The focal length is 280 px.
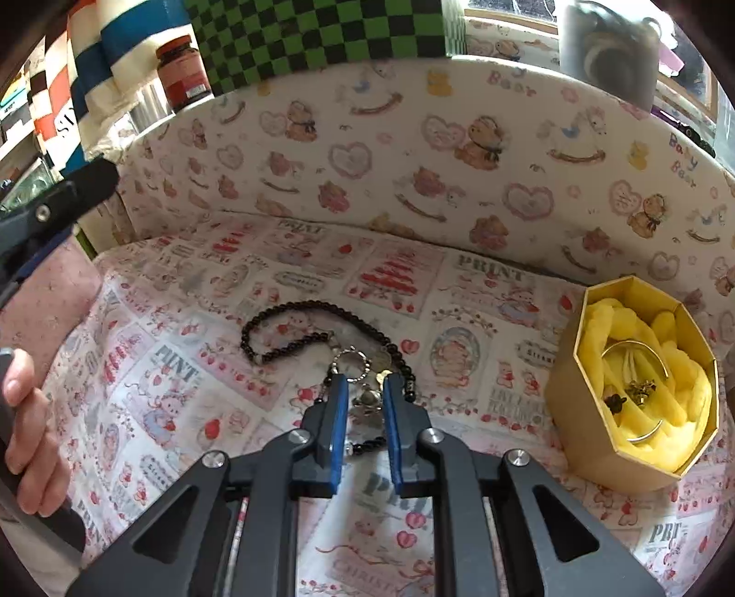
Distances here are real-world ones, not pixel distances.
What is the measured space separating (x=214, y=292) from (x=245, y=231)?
88 millimetres

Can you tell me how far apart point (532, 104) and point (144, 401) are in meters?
0.303

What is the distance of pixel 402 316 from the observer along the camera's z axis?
17.0cm

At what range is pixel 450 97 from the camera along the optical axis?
0.124 m

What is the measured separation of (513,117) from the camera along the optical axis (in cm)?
11.8

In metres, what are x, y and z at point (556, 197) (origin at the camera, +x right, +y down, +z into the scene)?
(0.125, -0.074, 0.142)

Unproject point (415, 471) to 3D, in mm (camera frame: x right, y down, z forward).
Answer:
(14, 44, 67)

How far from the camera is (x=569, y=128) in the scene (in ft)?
0.341

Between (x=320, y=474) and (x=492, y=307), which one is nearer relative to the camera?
(x=320, y=474)

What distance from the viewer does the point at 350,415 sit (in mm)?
133

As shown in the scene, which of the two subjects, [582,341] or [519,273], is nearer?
[582,341]

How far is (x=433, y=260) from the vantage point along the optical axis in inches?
7.95

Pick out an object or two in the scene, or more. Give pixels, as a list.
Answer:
- black beaded bracelet (294, 330)
- gold box (634, 391)

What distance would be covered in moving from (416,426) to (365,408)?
56 mm

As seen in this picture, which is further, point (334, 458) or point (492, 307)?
point (492, 307)

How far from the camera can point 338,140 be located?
0.179 m

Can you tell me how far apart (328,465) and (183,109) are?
0.339 metres

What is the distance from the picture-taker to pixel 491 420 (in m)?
0.122
